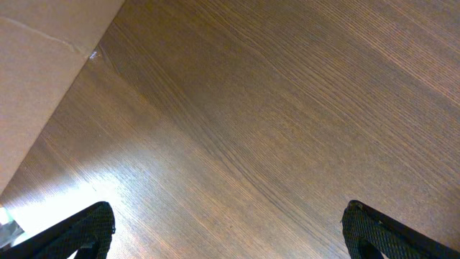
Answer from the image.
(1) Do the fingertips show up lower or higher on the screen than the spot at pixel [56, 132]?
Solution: lower
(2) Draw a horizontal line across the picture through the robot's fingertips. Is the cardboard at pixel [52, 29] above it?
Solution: yes
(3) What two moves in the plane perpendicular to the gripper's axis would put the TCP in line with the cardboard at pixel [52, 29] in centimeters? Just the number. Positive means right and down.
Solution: (-28.1, -5.5)
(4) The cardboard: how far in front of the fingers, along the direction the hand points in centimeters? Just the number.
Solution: 32.2
